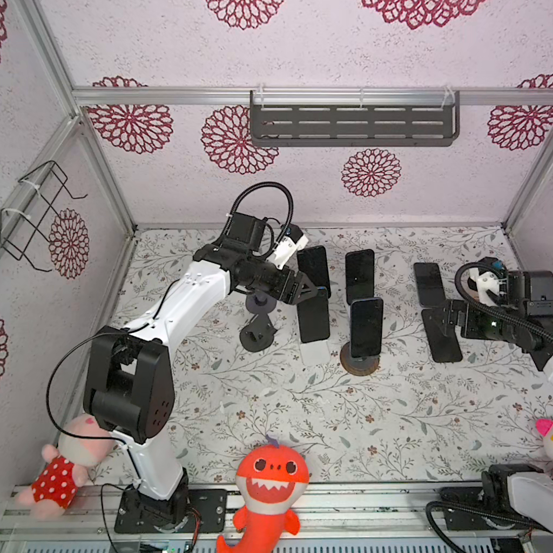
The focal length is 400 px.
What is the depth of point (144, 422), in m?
0.479
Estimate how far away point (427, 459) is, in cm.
82.1
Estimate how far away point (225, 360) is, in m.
0.959
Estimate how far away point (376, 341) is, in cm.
88.9
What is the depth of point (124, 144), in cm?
106.3
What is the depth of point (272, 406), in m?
0.886
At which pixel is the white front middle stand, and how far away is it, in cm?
(316, 353), 95.8 cm
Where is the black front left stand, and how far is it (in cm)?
(260, 332), 94.6 cm
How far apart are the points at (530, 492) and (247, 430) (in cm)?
52.5
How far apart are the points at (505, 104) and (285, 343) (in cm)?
80.3
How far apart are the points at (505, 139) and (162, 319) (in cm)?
98.7
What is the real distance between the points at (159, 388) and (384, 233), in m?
0.897
